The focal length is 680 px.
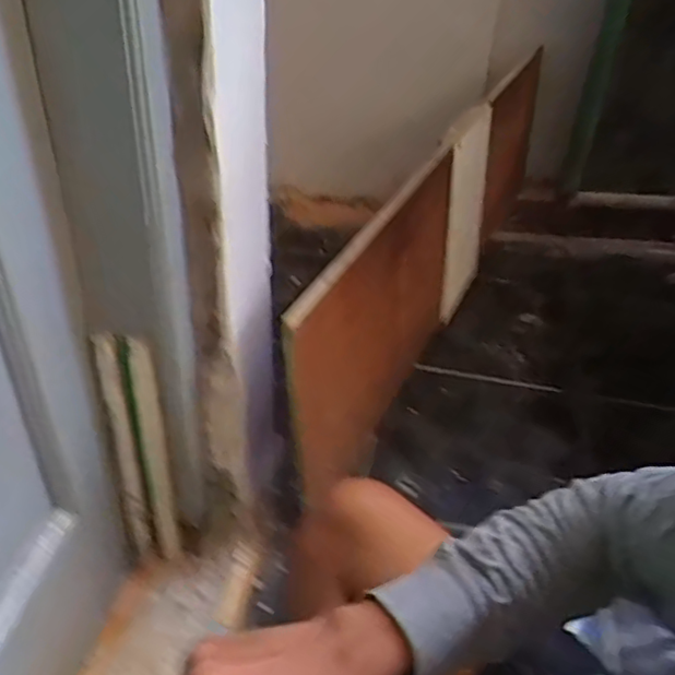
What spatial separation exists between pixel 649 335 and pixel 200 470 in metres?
0.726

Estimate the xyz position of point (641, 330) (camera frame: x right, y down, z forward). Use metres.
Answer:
(0.472, -0.011, 1.057)

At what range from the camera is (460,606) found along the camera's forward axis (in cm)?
40.0

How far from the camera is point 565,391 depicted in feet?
3.473

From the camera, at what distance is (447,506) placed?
0.893 metres

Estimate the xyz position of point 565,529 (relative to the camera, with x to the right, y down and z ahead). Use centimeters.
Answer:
(14.6, 12.3, 43.8)

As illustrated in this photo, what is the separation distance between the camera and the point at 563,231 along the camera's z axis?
1.443 m

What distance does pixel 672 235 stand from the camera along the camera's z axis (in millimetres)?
1411

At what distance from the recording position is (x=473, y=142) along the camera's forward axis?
1043mm

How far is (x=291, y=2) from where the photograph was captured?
1.029 m

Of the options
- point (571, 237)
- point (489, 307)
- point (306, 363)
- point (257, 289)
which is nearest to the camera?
point (306, 363)

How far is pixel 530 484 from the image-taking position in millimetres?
921

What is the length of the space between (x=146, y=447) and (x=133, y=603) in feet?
0.609

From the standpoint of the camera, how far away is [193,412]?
694 millimetres

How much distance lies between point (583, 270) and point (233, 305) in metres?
0.741

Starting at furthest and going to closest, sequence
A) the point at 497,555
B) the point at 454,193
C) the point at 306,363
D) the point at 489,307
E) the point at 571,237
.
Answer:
1. the point at 571,237
2. the point at 489,307
3. the point at 454,193
4. the point at 306,363
5. the point at 497,555

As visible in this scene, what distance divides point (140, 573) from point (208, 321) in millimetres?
323

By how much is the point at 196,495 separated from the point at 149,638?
0.150 metres

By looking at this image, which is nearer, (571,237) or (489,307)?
(489,307)

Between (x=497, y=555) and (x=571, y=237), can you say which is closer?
(x=497, y=555)

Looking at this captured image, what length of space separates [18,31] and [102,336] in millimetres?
249

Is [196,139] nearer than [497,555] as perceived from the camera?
No

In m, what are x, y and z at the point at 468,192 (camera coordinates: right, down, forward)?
(0.208, -0.231, 1.088)
